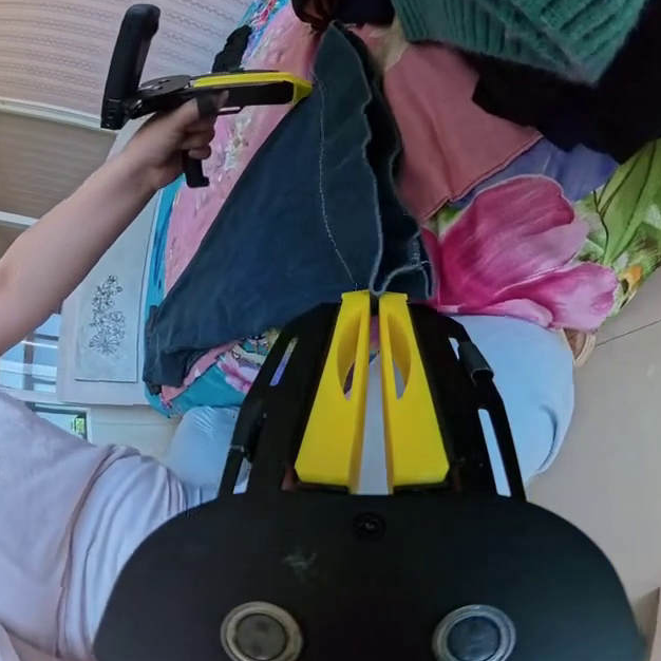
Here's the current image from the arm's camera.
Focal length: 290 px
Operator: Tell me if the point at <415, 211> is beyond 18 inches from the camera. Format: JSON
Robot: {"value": false}
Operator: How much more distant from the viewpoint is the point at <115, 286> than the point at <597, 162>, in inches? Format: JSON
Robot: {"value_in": 52.4}
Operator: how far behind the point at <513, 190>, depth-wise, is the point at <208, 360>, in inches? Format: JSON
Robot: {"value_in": 16.9}
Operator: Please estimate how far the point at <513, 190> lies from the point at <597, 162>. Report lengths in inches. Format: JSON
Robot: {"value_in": 2.3}
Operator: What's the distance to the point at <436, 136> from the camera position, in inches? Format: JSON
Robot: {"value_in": 6.8}
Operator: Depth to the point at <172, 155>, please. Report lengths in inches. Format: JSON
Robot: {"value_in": 9.6}
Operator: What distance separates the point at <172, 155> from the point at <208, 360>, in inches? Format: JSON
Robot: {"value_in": 16.4}
